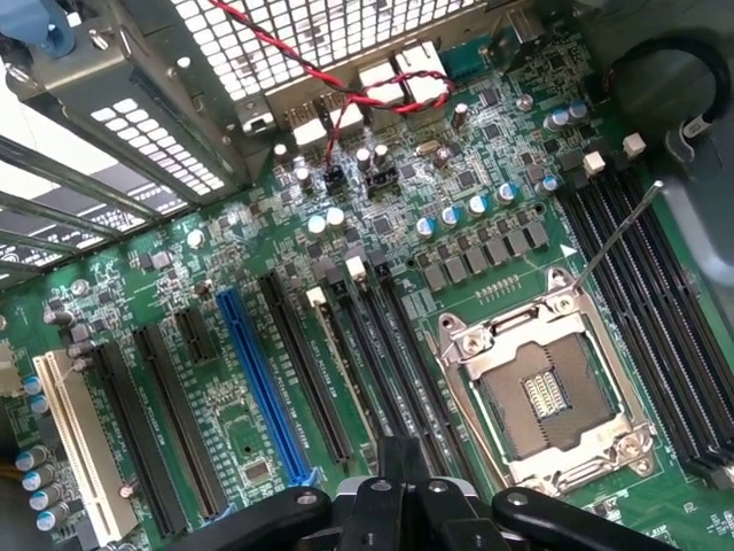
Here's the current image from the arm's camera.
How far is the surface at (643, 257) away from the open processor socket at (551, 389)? 7.5 cm
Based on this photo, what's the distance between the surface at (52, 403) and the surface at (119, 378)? 2.8 cm
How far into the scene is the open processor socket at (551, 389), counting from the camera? 20.6 cm
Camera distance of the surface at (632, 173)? 21.0 cm
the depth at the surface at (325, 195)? 21.5 cm
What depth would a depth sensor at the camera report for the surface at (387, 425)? 20.5 cm
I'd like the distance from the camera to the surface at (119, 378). 19.9 cm
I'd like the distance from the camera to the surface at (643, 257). 20.8 cm
